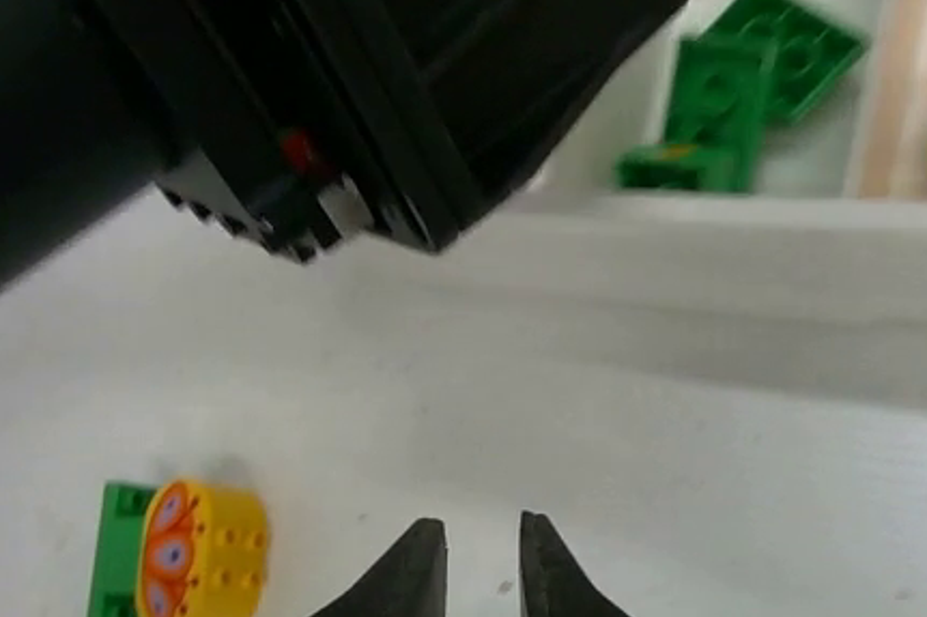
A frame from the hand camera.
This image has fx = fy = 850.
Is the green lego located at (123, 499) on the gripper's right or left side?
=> Left.
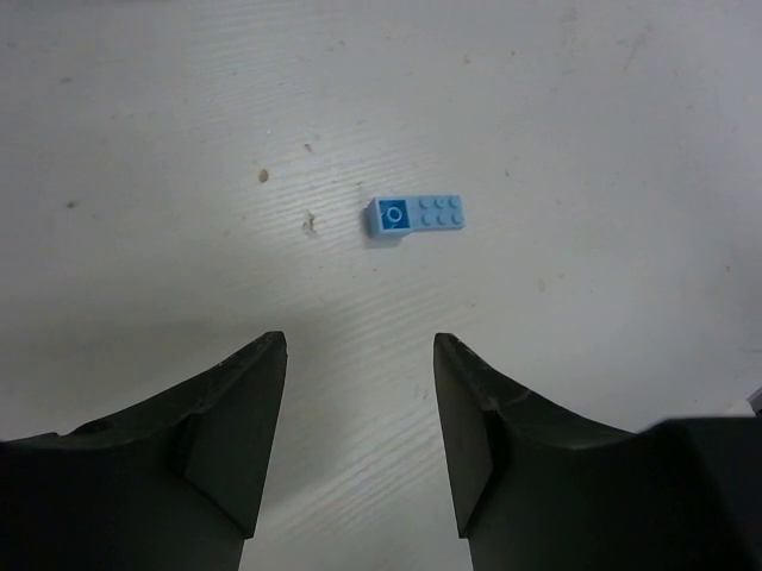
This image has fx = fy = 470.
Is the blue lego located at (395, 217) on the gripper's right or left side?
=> Right.
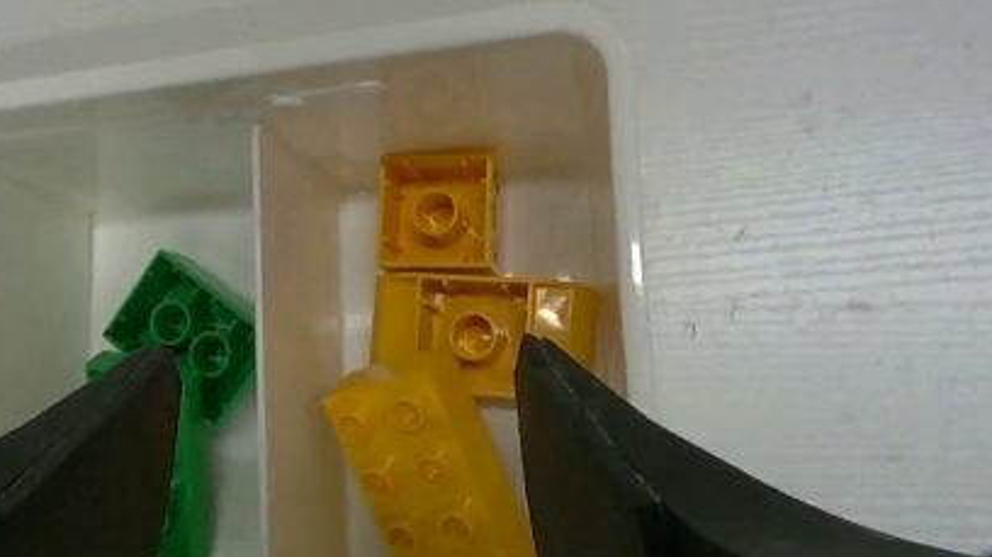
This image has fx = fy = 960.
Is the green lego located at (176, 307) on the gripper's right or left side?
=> Left.
